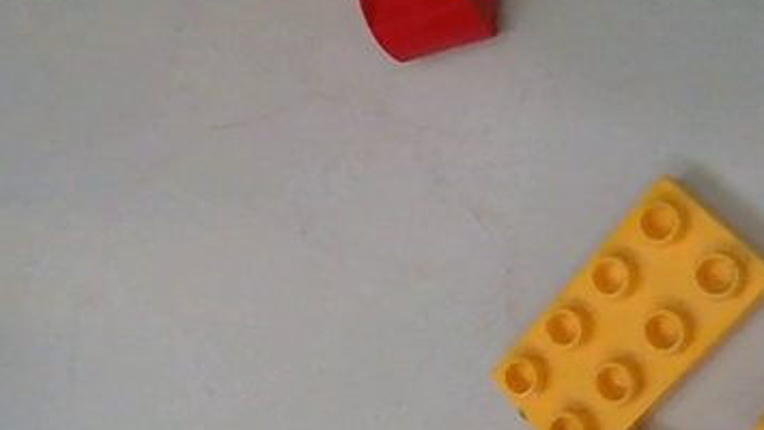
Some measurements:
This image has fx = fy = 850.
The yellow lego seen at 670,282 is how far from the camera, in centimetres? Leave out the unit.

17.8

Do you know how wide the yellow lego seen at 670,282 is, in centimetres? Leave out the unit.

3.1

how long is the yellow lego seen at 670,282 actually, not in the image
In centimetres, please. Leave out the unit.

6.2

